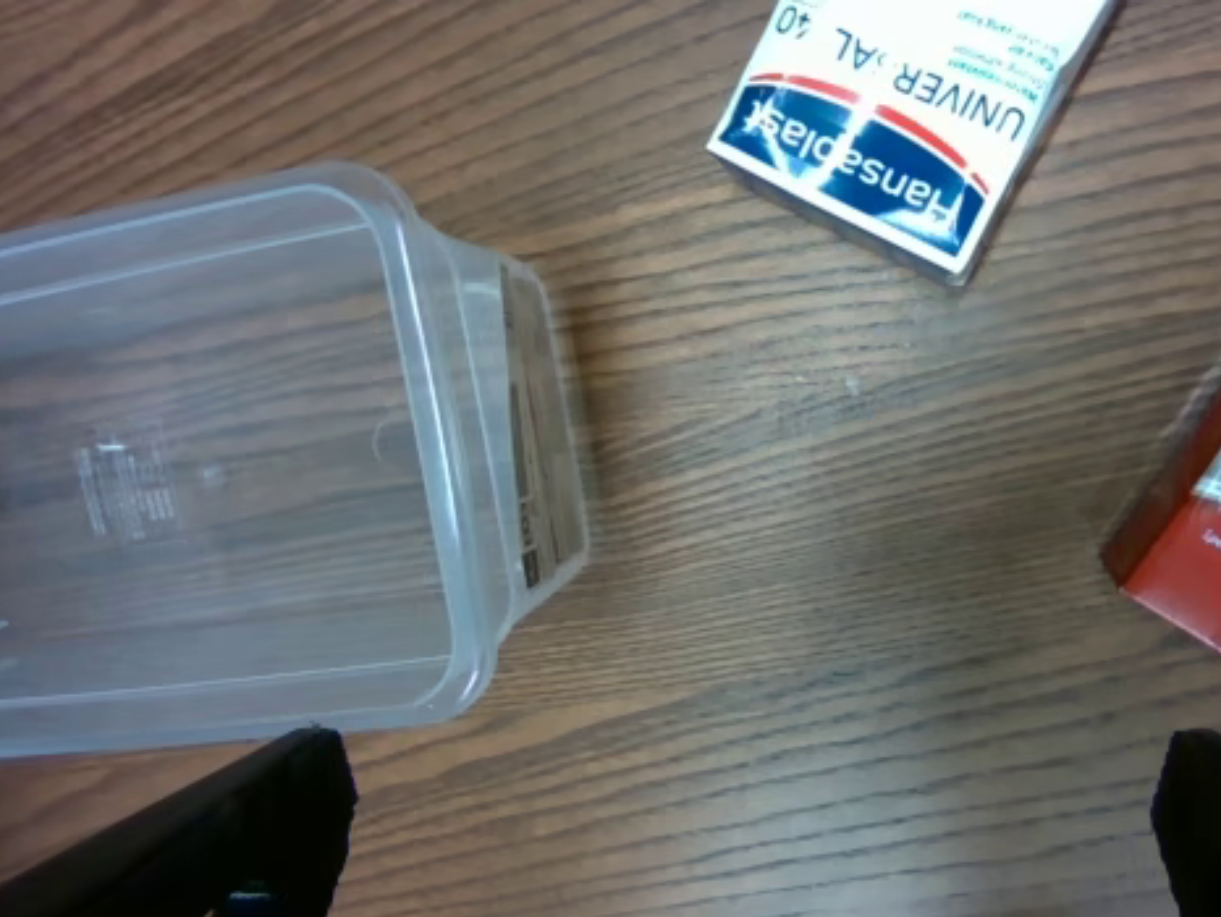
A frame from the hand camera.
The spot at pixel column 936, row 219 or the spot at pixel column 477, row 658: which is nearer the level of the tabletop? The spot at pixel column 936, row 219.
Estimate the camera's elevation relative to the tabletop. 27.3 centimetres.
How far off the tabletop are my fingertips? 18.6 centimetres.
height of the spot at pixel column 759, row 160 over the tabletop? 3.7 centimetres.
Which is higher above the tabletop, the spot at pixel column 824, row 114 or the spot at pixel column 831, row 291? The spot at pixel column 824, row 114.
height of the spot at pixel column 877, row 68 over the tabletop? 3.7 centimetres.
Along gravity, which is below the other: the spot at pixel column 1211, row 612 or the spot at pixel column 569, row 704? The spot at pixel column 569, row 704.
